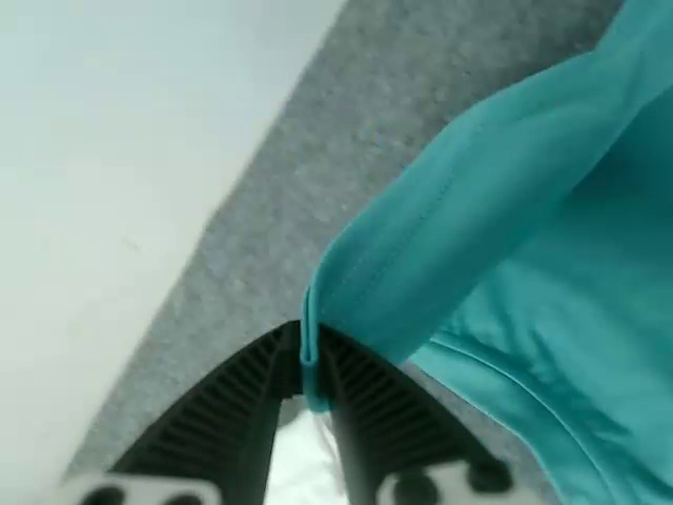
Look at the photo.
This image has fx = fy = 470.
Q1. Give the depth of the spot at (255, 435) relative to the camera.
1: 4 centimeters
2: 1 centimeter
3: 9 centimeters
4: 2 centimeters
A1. 3

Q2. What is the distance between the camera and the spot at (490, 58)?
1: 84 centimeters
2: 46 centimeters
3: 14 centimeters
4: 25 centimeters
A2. 4

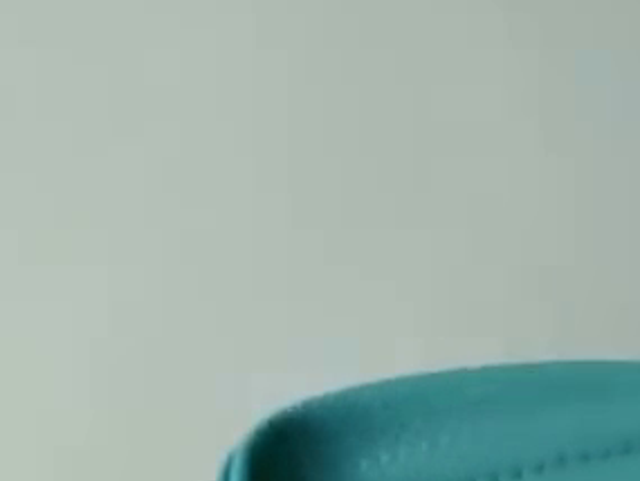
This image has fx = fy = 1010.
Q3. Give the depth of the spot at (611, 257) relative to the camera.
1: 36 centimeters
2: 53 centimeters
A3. 2

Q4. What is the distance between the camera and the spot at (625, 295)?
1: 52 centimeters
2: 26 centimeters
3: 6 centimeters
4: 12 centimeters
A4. 1

